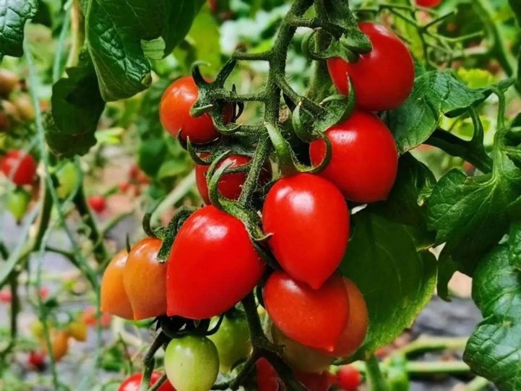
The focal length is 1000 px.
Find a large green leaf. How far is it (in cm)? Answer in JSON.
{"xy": [392, 257], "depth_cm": 46.7}
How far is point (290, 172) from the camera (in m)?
0.355
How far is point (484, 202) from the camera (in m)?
0.399
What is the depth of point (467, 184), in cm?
39.7
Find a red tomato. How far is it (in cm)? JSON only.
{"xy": [307, 227], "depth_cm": 34.3}
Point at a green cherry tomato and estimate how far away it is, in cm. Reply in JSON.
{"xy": [231, 341], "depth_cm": 42.8}
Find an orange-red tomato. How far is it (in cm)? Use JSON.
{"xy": [146, 279], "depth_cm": 38.3}
